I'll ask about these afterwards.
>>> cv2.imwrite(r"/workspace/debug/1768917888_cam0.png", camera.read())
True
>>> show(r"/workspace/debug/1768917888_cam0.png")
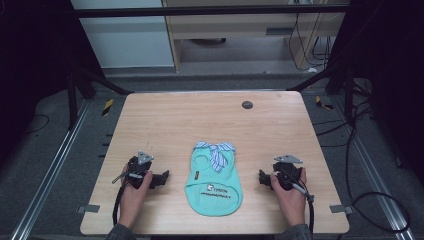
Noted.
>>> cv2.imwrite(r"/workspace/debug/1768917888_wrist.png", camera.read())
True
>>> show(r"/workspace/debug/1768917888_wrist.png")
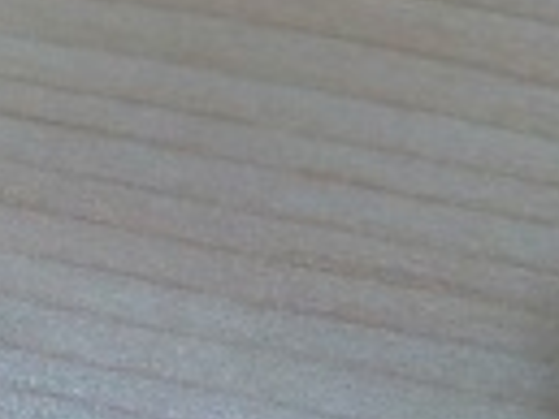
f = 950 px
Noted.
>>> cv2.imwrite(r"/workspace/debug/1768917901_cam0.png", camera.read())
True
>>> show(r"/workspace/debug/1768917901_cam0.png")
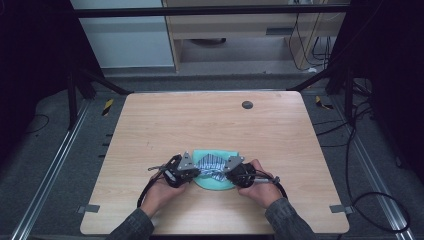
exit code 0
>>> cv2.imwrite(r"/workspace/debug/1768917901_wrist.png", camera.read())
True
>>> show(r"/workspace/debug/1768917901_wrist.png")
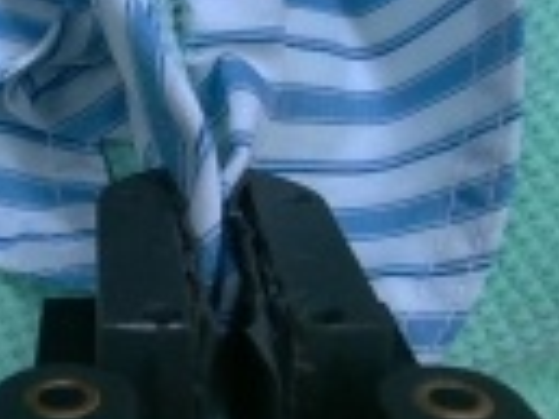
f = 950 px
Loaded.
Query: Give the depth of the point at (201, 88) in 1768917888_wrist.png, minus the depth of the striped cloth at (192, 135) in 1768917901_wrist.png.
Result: 2.2 centimeters.
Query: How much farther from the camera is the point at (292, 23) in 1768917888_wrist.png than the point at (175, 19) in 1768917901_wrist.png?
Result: 2.5 centimeters.
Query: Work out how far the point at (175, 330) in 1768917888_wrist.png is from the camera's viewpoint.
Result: About 10.0 centimeters.
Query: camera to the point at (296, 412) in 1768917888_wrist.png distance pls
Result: About 9.8 centimeters.
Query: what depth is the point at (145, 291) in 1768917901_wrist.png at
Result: About 7.6 centimeters.
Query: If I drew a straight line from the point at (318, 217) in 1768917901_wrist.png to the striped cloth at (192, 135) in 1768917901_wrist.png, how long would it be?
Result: About 1.4 centimeters.
